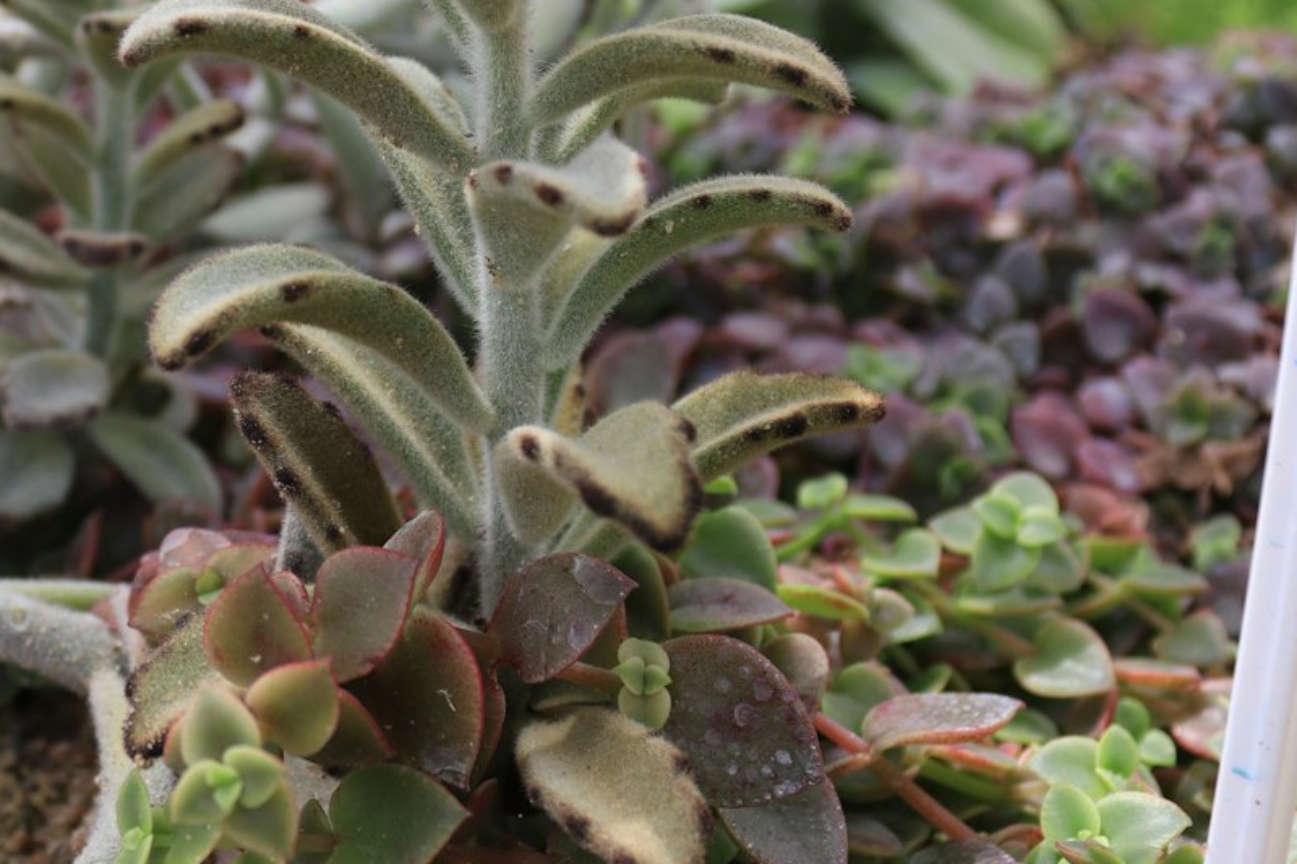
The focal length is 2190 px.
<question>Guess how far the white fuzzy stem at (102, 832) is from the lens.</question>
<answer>40.0 centimeters</answer>
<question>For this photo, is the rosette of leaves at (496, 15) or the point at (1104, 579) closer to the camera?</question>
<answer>the rosette of leaves at (496, 15)</answer>
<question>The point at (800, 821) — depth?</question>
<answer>37.9 centimeters</answer>
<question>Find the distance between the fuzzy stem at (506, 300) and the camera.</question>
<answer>39.4 centimeters</answer>
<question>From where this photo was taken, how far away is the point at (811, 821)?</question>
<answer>38.0 centimeters</answer>
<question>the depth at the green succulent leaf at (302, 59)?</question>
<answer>36.1 centimeters</answer>
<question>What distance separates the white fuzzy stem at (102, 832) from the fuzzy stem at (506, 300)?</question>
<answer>12.2 centimeters</answer>
